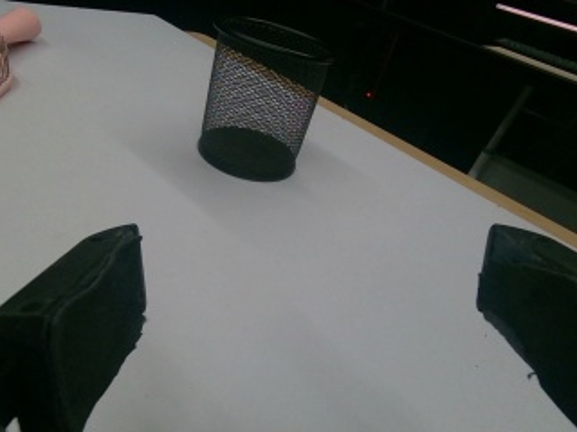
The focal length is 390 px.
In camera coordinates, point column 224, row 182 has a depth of 288 millimeters.
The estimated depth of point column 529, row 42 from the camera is 1376 millimeters.
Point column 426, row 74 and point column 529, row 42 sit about 420 millimeters from each other.
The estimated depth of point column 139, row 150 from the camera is 290 millimeters.
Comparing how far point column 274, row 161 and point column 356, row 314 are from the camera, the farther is point column 274, row 161.
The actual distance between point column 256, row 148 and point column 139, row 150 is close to 88 millimeters.
